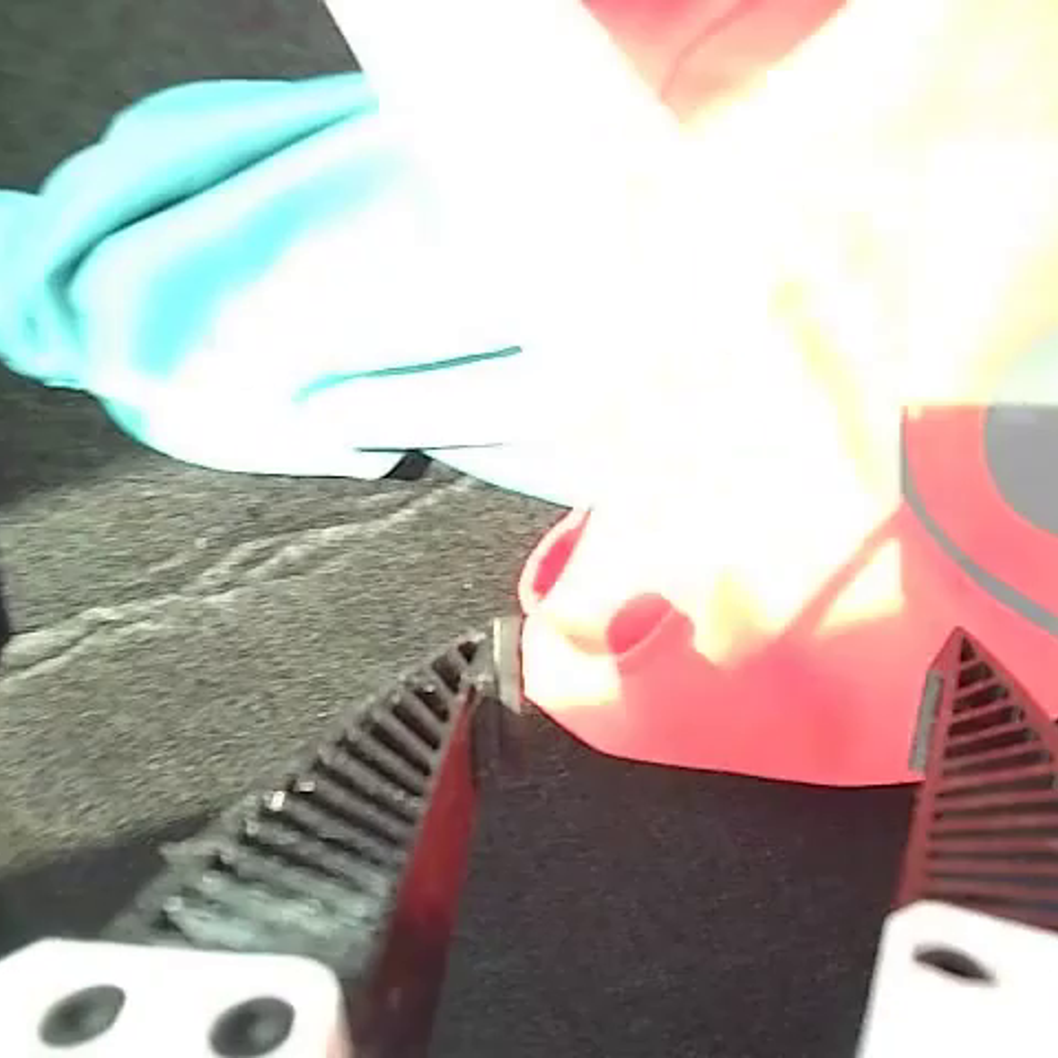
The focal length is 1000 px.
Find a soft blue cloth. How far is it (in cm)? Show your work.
Location: (241, 270)
Endpoints: (242, 471), (278, 82)
Apparent size = sqrt((278 - 242)^2 + (471 - 82)^2) = 391 px
Real size: about 7.7 cm
Depth = focal length * real size / apparent size = 1000 * 7.7 / 391 = 19.7 cm
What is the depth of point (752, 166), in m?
0.185
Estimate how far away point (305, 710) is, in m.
0.231
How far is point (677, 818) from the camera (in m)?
0.237
